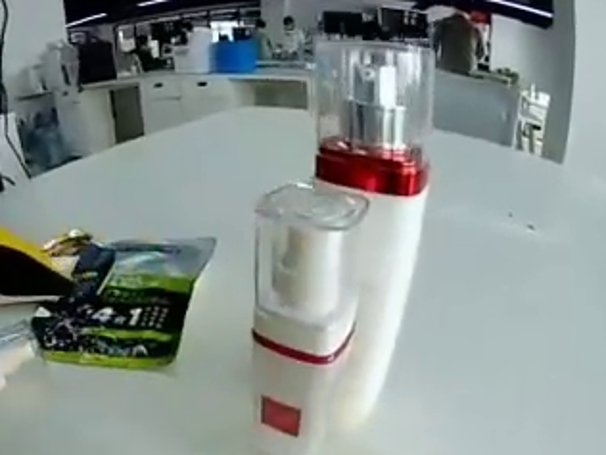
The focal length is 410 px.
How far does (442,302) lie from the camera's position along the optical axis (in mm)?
286

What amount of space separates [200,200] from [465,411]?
34.4 cm

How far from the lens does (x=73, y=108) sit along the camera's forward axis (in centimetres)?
310.1

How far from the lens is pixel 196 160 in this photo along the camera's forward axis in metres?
0.596

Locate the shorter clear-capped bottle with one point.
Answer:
[298,344]

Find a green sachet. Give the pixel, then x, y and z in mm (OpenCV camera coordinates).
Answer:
(131, 306), at (-115, 52, 251)

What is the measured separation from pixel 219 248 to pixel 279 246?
0.238 meters

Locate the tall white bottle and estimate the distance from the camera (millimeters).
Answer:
[369, 254], 136 millimeters

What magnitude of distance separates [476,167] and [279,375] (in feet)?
2.135

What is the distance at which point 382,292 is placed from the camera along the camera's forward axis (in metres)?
0.142

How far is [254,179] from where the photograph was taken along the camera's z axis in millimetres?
511

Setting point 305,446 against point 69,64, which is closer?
point 305,446

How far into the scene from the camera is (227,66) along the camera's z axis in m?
2.737

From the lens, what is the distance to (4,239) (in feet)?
0.459

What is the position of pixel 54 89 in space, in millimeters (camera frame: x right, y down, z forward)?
(-2182, -1405, 3102)

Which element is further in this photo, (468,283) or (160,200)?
(160,200)

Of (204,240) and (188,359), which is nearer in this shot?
(188,359)

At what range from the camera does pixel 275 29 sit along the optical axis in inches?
199.12

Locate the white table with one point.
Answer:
(591,359)

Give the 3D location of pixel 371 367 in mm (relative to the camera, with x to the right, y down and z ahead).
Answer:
(30, 56, 159)

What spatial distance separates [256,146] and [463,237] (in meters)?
0.400
